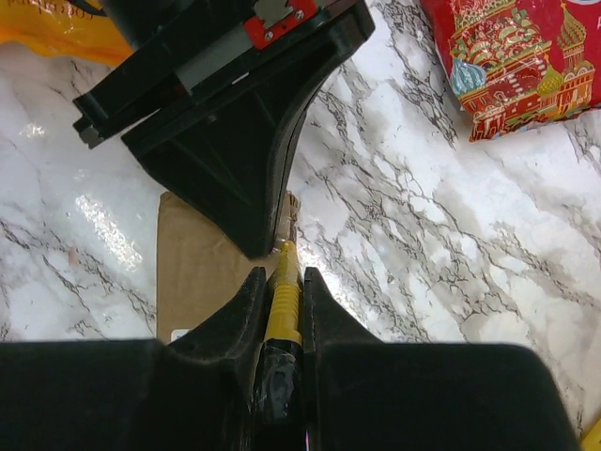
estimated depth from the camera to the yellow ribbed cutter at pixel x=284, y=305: 10.3 centimeters
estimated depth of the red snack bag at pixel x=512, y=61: 25.9 centimeters
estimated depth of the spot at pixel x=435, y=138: 29.5 centimeters
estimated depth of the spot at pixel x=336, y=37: 10.3 centimeters
